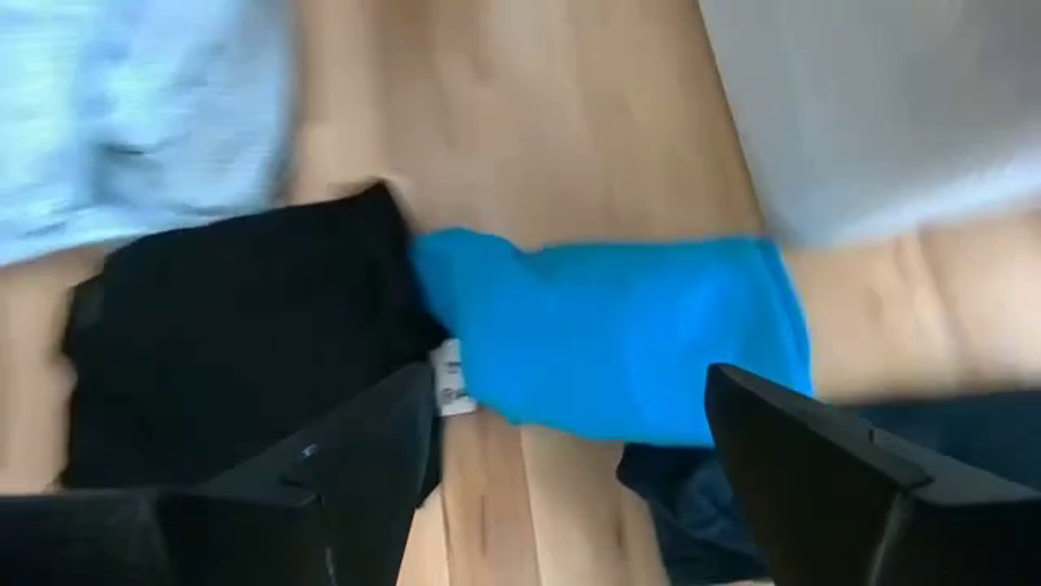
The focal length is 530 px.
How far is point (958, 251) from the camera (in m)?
0.266
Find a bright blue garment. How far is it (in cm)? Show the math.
Pixel: (594, 326)
Endpoints: (453, 334), (806, 344)
Apparent span = sqrt((806 - 453)^2 + (344 - 334)^2) = 353 px
True span ≈ 14.6 cm
Distance = focal length * true span / apparent span = 530 * 14.6 / 353 = 21.9 cm
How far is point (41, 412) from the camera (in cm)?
27.4
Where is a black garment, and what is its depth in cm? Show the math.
Pixel: (248, 316)
Endpoints: (78, 382), (420, 302)
Apparent span = sqrt((420 - 78)^2 + (382 - 302)^2) = 351 px
True span ≈ 16.8 cm
Distance = focal length * true span / apparent span = 530 * 16.8 / 351 = 25.4 cm
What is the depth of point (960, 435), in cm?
21.7
